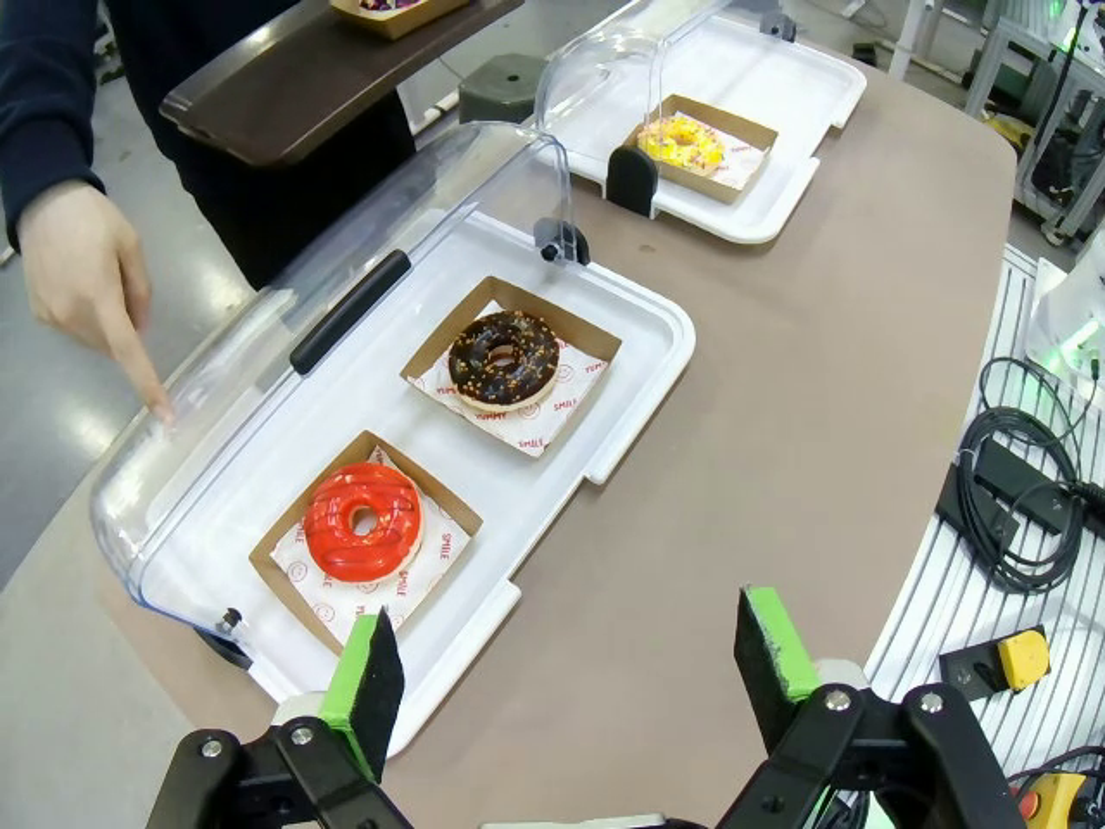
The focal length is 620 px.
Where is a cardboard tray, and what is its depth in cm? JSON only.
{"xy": [366, 441], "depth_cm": 48.7}
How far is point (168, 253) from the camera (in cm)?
195.4
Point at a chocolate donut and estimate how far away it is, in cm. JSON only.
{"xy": [492, 384], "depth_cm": 50.5}
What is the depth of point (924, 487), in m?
0.478
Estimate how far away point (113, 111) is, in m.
2.598
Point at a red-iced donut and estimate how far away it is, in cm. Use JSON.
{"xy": [351, 556], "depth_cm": 43.6}
